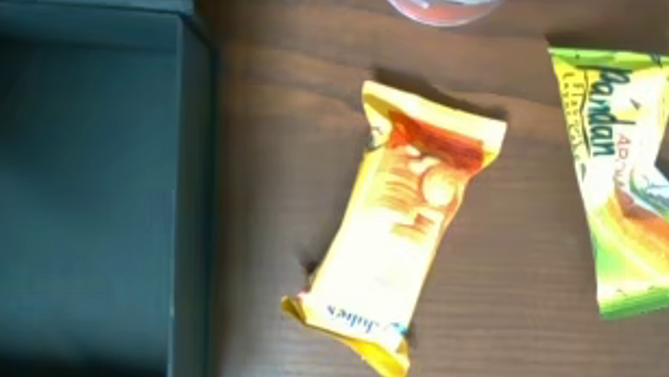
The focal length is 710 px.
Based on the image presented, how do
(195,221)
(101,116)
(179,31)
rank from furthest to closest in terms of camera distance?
(101,116) > (195,221) > (179,31)

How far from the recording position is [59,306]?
31.5cm

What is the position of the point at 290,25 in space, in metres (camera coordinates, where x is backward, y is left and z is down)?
(-0.316, 0.018, -0.071)

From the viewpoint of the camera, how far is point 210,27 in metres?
0.314

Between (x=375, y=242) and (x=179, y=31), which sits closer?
(x=179, y=31)

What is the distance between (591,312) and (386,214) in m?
0.118

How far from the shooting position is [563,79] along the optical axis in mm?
309

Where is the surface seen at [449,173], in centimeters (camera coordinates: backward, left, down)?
(-29.5, -4.9, -0.6)

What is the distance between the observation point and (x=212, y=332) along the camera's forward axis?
0.320 meters

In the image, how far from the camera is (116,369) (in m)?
0.317

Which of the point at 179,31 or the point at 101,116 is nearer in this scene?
the point at 179,31

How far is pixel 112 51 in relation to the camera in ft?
1.021

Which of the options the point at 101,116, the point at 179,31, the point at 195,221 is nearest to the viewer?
the point at 179,31

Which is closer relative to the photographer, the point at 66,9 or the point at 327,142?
the point at 66,9

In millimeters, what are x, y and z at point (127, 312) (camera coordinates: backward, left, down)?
(-316, 91, 55)

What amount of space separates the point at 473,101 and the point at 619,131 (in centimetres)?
6.5

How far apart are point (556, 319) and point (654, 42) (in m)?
0.137

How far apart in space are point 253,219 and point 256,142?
0.034 metres

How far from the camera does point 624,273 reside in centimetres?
30.7

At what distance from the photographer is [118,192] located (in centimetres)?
31.4

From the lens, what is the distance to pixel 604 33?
1.054 ft

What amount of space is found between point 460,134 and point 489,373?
114 millimetres

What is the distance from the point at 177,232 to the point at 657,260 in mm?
200
